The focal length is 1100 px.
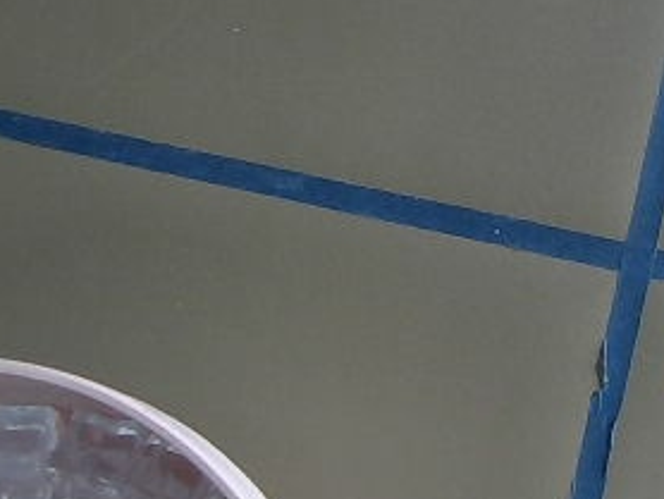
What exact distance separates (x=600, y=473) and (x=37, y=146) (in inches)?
8.87

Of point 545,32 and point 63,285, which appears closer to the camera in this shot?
point 545,32

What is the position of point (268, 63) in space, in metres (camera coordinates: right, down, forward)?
(-0.022, -0.065, 0.388)

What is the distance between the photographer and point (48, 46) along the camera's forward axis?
407 mm

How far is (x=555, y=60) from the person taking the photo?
0.37m

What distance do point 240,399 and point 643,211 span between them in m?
0.15

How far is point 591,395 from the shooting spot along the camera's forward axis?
0.36 m

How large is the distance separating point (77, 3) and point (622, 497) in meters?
0.26

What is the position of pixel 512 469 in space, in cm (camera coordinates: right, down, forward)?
(5.9, 7.2, 36.1)

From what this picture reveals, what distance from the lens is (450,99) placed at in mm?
373

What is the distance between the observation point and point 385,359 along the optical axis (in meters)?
0.37

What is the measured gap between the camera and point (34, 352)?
0.40m

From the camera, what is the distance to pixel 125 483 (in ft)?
1.11

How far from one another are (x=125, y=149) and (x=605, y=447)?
0.636 feet

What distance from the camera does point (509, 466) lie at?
0.36 m

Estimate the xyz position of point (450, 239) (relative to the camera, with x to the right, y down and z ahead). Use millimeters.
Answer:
(40, -3, 370)

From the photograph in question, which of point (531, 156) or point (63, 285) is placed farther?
point (63, 285)

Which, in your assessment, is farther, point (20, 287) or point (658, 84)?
point (20, 287)

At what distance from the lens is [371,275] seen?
0.38 m

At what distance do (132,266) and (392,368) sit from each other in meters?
0.10

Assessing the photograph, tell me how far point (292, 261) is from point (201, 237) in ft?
0.11
